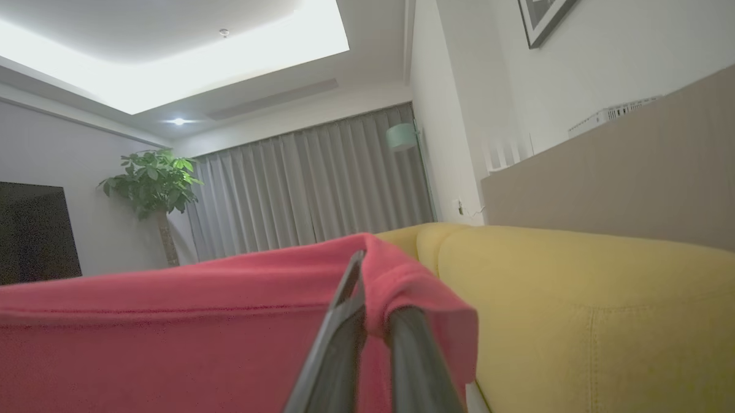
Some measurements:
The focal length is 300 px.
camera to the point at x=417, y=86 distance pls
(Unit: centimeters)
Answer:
About 293.9 cm.
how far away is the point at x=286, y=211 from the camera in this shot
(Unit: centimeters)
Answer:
Roughly 369.9 cm from the viewpoint.
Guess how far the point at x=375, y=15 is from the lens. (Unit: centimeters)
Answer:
I'd estimate 251.0 cm.
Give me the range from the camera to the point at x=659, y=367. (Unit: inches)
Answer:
Around 10.4 in.
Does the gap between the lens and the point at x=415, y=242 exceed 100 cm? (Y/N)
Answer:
Y
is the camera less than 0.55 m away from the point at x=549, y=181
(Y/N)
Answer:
N
